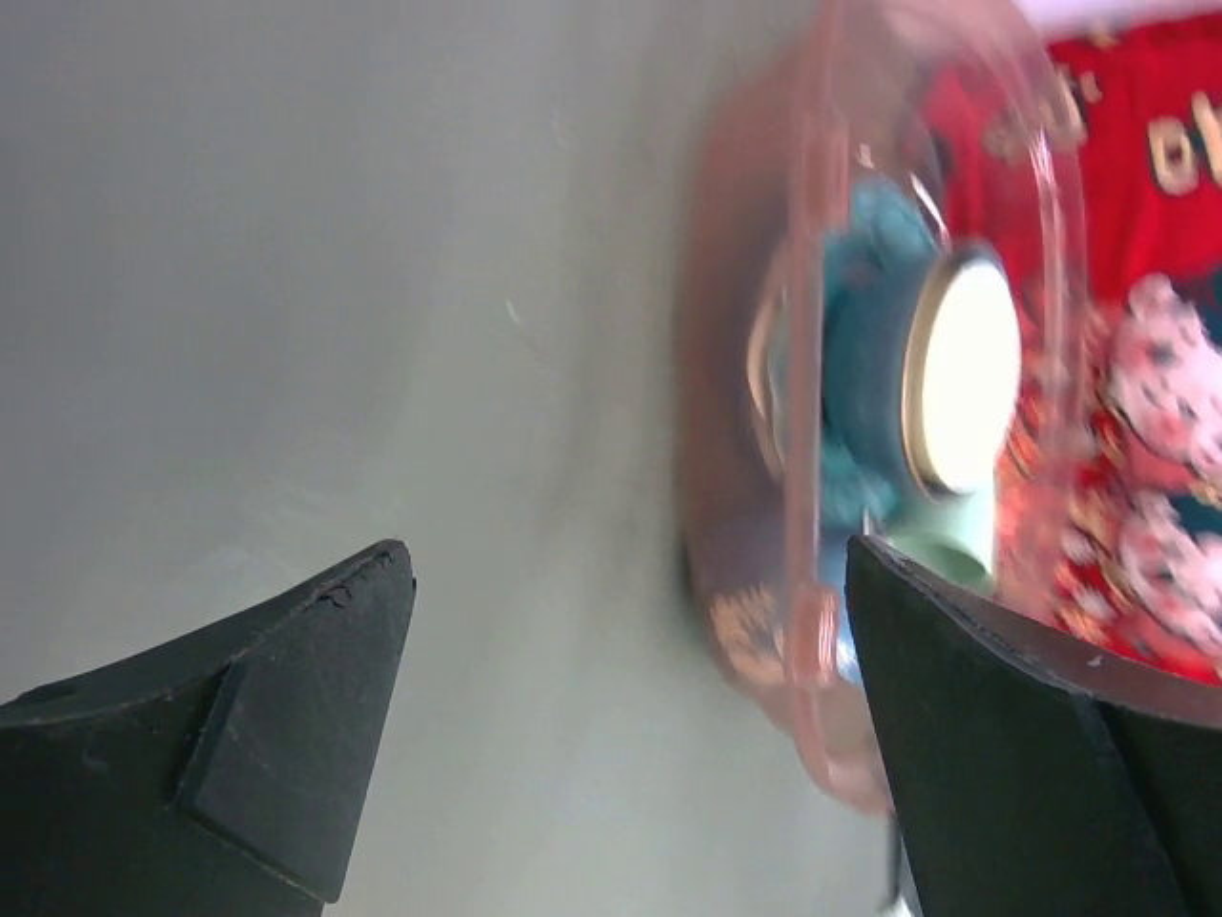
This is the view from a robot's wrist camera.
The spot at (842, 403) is 0.068 m above the table.
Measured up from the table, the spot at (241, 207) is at 0.000 m.
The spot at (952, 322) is 0.111 m above the table.
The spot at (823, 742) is 0.110 m above the table.
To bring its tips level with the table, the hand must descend 0.161 m.
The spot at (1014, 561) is 0.094 m above the table.
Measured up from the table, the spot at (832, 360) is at 0.060 m.
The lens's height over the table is 0.264 m.
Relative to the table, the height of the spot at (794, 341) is 0.095 m.
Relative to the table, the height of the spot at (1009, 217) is 0.068 m.
